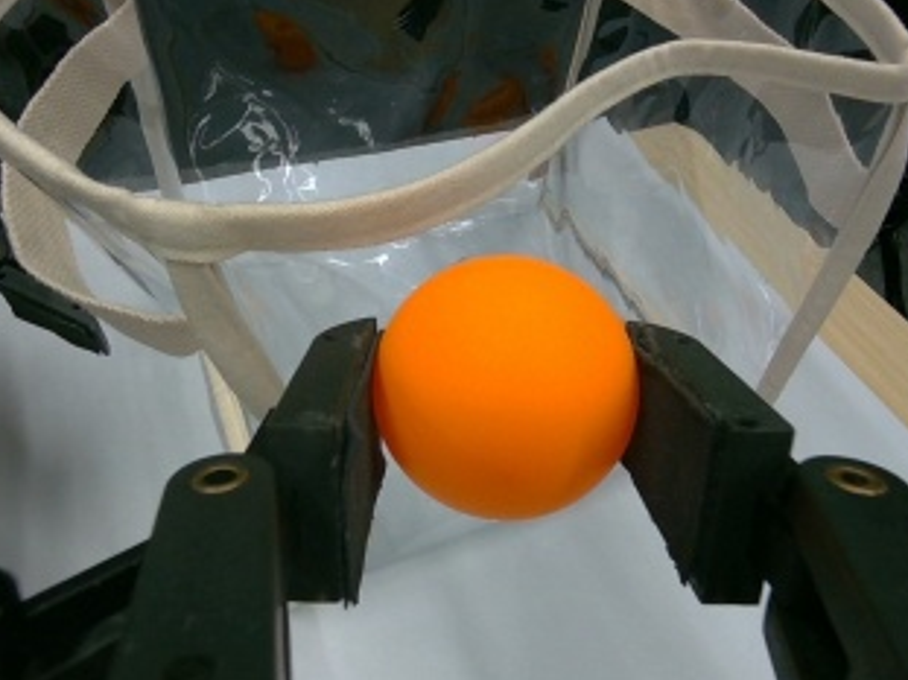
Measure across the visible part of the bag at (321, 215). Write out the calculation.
Actual size ≈ 26.3 cm
Edge pixels: (4, 215), (883, 215)
Size in the image = 883 − 4 = 879 px
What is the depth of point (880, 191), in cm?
19.6
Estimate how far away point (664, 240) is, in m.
0.429
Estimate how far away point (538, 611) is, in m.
0.266
